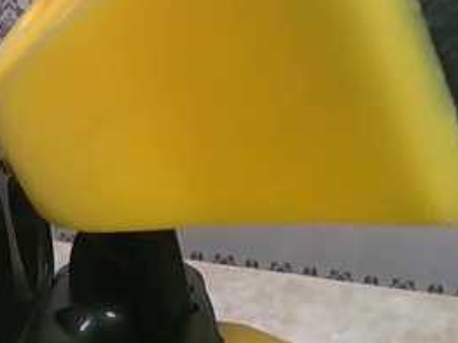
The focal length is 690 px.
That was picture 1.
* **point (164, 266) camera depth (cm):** 7.6
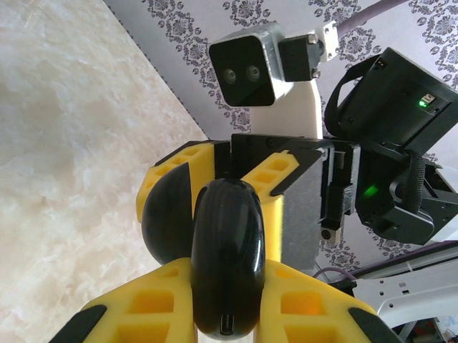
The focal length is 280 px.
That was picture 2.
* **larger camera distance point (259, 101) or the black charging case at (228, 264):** point (259, 101)
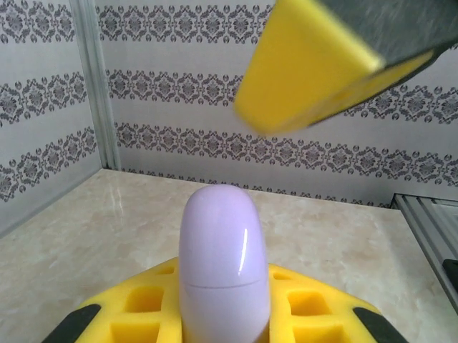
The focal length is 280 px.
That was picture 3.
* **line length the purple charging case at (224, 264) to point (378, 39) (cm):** 6.9
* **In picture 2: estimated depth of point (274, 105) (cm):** 17.2
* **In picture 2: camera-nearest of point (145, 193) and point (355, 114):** point (145, 193)
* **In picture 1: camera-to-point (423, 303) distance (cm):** 63.2
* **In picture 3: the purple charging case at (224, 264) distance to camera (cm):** 5.6
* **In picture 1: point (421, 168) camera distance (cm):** 5.4
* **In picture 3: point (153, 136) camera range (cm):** 73.1
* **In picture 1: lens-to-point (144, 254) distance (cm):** 7.5
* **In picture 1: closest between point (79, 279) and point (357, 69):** point (357, 69)
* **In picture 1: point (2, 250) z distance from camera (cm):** 6.9
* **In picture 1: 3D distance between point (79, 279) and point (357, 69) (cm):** 4.0
